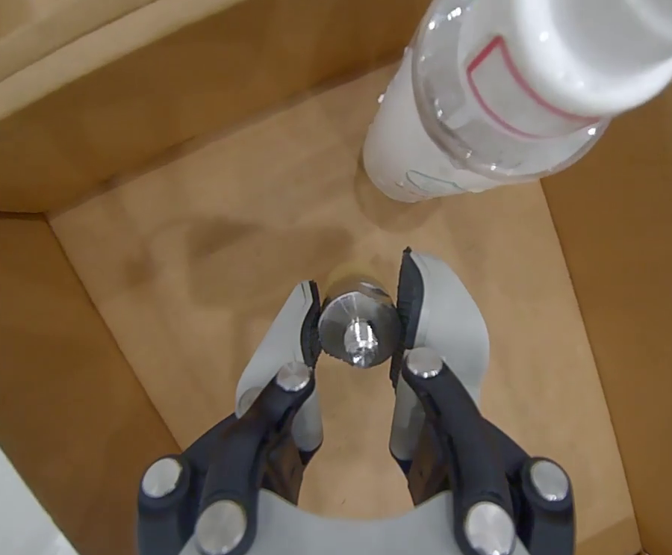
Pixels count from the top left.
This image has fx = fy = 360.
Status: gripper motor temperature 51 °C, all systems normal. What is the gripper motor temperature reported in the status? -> 51 °C
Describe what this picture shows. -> A two-fingered gripper holds a shiny round metal object inside a cardboard box, with a white and clear bottle standing nearby.
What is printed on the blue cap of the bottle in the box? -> The bottle's cap is white, not blue.
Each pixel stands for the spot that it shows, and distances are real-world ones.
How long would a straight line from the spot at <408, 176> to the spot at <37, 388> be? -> around 13.5 centimeters
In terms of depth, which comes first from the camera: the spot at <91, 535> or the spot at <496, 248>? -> the spot at <91, 535>
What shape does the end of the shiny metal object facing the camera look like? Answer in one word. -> Round
